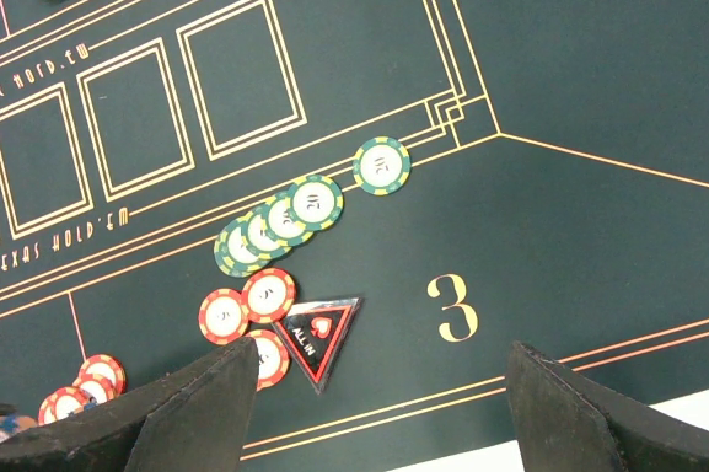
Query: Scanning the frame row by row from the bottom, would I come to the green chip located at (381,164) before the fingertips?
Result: No.
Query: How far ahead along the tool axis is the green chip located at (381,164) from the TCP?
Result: 19.3 cm.
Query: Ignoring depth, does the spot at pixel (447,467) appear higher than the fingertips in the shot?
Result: No.
